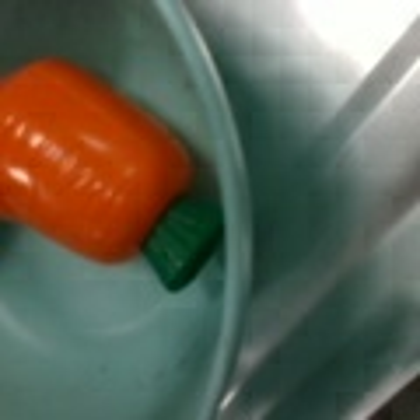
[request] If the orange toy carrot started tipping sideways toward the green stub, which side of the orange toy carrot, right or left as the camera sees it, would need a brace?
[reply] right
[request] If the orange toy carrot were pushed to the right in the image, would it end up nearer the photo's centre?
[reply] yes
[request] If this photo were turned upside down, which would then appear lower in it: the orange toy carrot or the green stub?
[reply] the orange toy carrot
